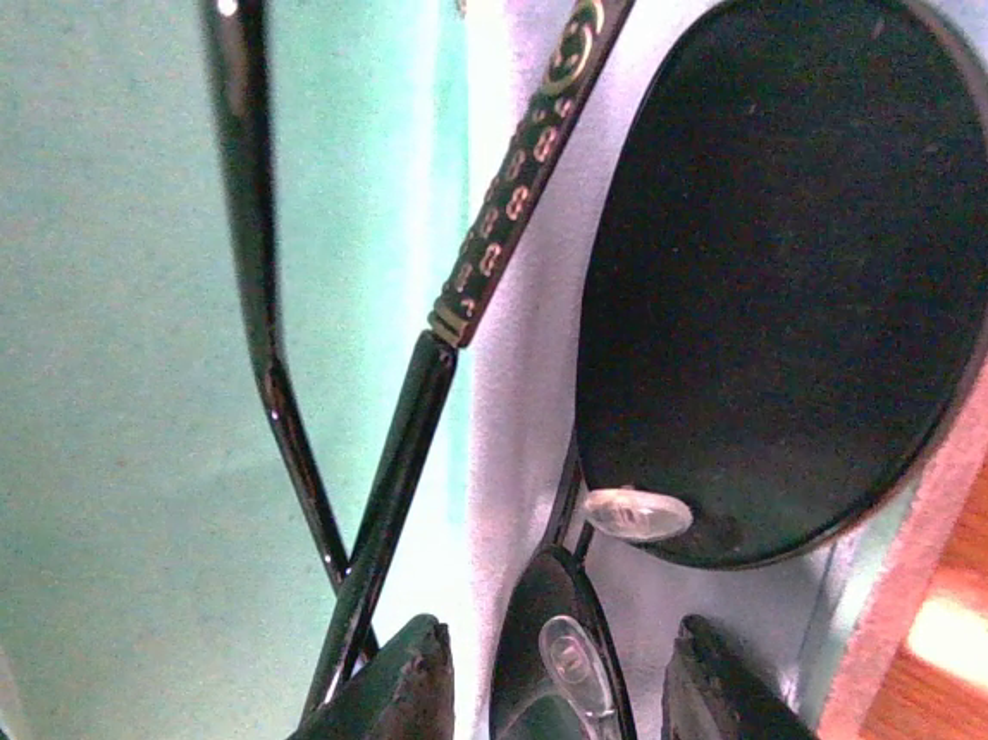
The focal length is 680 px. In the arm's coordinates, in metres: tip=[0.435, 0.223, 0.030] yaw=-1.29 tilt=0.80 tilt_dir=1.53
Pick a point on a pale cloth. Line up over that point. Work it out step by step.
Pale cloth: at (517, 396)
Where the gripper would land: (593, 620)
Offset right in the image ≈ -0.015 m
Offset up in the image ≈ 0.032 m
Image right, in the arm's axes = (cos(yaw), sin(yaw)) = (cos(-1.29), sin(-1.29)) = (0.277, -0.961)
Image up, in the arm's axes = (-sin(yaw), cos(yaw)) = (0.961, 0.277)
Move = offset right * image right + offset up * image up = -0.015 * (0.277, -0.961) + 0.032 * (0.961, 0.277) = (0.027, 0.023) m
Target = tip + move = (0.435, 0.223) + (0.027, 0.023) = (0.462, 0.246) m
Length of the move = sqrt(0.027^2 + 0.023^2) = 0.035 m
Lined up before moving (within 0.02 m)? 0.035 >= 0.02, so no
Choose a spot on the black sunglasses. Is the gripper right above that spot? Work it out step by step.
Black sunglasses: at (794, 276)
Where the gripper would land: (593, 620)
Offset right in the image ≈ 0.027 m
Offset up in the image ≈ 0.051 m
Image right, in the arm's axes = (cos(yaw), sin(yaw)) = (cos(-1.29), sin(-1.29)) = (0.277, -0.961)
Image up, in the arm's axes = (-sin(yaw), cos(yaw)) = (0.961, 0.277)
Move = offset right * image right + offset up * image up = 0.027 * (0.277, -0.961) + 0.051 * (0.961, 0.277) = (0.056, -0.012) m
Target = tip + move = (0.435, 0.223) + (0.056, -0.012) = (0.491, 0.211) m
Length of the move = sqrt(0.056^2 + (-0.012)^2) = 0.057 m
Lined up (within 0.02 m)? 0.057 >= 0.02, so no
